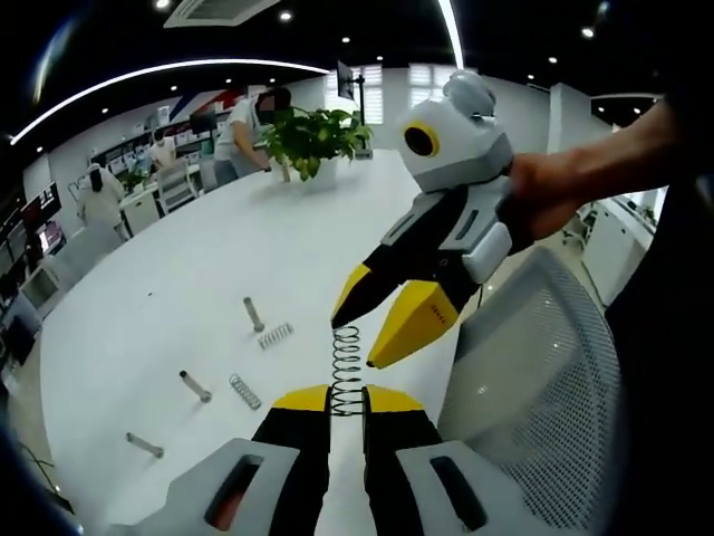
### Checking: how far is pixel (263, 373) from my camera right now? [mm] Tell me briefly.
The depth of pixel (263, 373) is 267 millimeters.

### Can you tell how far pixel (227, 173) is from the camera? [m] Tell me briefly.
The estimated depth of pixel (227, 173) from the camera is 1.425 meters.

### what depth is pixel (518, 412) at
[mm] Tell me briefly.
Pixel (518, 412) has a depth from the camera of 185 millimeters.

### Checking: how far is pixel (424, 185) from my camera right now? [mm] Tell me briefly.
The range from the camera to pixel (424, 185) is 170 millimeters.

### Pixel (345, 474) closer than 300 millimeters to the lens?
Yes.

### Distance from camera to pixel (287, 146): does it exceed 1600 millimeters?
No.

